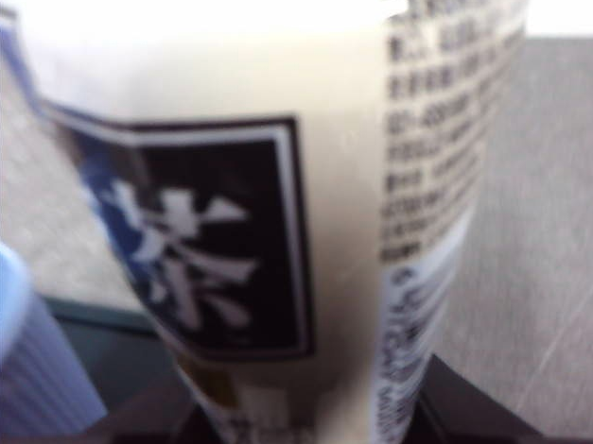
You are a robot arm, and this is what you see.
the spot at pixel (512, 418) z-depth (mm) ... 70
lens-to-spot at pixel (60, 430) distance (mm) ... 123
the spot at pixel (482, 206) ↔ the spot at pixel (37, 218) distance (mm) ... 315
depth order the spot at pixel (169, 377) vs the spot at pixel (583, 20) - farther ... spot at pixel (583, 20)
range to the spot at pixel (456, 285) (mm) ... 234
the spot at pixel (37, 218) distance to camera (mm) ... 319
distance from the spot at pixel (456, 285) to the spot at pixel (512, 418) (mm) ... 173
